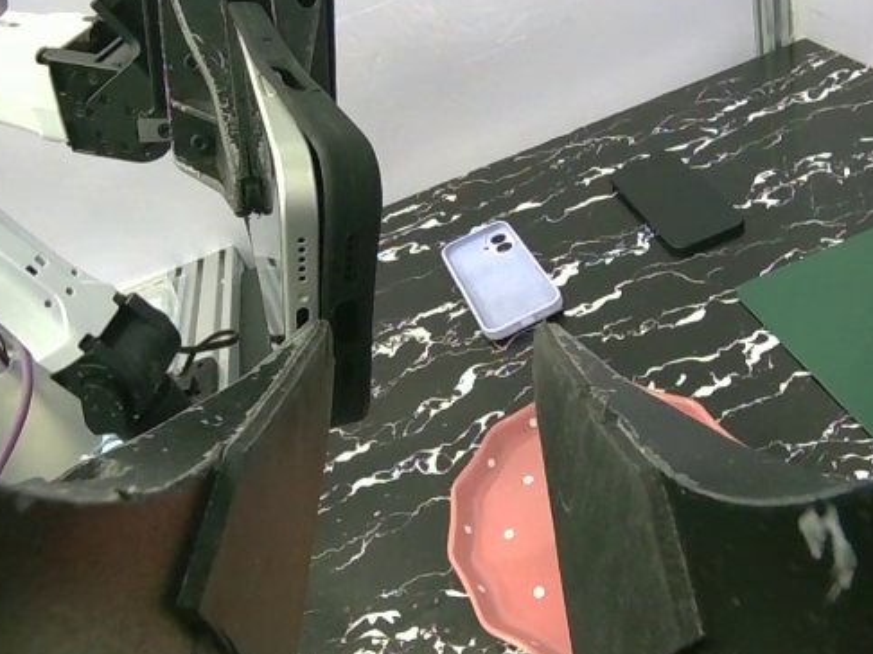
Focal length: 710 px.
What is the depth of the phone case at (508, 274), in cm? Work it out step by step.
True size ≈ 7.7 cm
Endpoints: (465, 298), (536, 259)
Size in the image = √((536 - 465)² + (298 - 259)²) = 81 px
Depth = focal length · true size / size in the image = 710 · 7.7 / 81 = 67.5 cm
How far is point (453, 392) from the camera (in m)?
0.577
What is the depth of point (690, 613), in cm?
6.1
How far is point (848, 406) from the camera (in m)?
0.456
